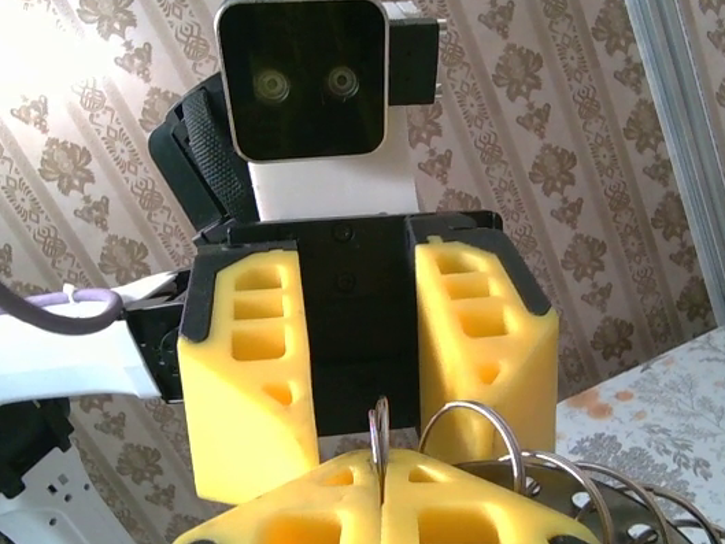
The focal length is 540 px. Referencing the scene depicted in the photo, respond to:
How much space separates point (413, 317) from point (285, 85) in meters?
0.076

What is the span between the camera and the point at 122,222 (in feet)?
2.276

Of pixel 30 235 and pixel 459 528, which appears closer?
pixel 459 528

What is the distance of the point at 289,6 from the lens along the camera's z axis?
12.6 cm

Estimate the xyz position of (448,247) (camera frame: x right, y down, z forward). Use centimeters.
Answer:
(2.3, -0.6, 14.2)

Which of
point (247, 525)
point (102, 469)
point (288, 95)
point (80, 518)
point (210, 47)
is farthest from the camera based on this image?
point (102, 469)

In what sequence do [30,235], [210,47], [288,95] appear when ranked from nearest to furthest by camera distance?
[288,95], [210,47], [30,235]

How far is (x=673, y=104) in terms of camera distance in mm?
684

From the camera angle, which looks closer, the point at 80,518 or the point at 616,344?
the point at 80,518

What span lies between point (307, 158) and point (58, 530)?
1.329 feet

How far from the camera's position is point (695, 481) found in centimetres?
52.8

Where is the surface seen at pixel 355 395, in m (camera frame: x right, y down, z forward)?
(-0.002, 0.038, 0.164)

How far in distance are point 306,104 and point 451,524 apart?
108mm

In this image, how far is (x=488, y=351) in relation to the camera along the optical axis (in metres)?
0.106

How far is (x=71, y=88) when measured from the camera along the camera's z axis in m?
0.646

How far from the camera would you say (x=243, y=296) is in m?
0.122

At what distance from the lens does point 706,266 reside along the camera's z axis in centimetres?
75.7

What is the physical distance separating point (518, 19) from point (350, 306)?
632 millimetres

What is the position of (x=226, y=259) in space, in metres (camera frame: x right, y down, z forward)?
(-0.034, -0.003, 0.136)

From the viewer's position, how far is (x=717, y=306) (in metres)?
0.774

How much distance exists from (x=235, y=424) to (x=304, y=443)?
0.015m

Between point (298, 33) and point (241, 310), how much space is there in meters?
0.068

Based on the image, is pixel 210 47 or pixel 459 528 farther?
pixel 210 47
